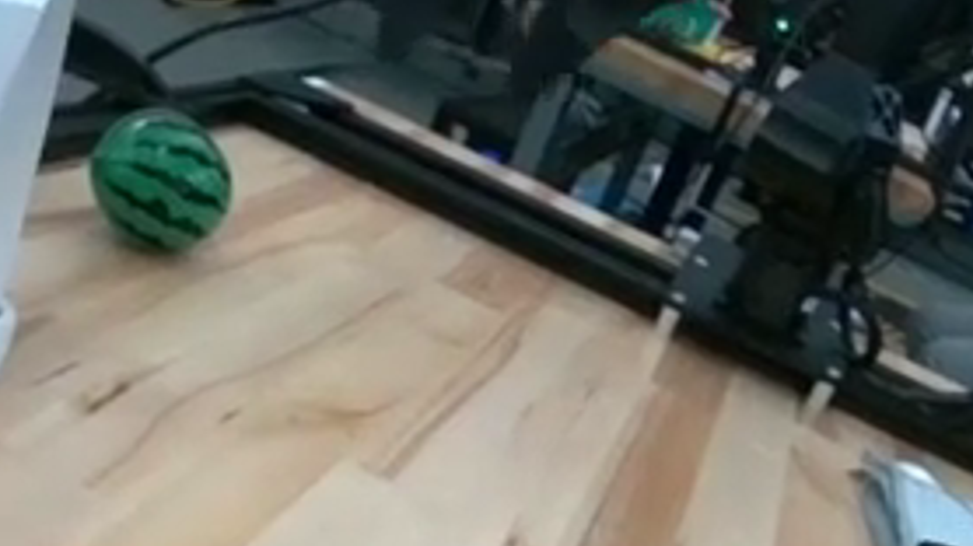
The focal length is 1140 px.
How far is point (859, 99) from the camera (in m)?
0.662
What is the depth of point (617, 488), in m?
0.512
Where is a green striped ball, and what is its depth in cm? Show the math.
Position in the image: (159, 173)
Edges: (120, 120), (200, 240)
Size in the image = √((200 - 120)² + (240 - 120)²) = 144 px
Real size ≈ 6.3 cm
Depth = focal length · real size / size in the image = 1140 · 6.3 / 144 = 49.9 cm
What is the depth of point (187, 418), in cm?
42.0
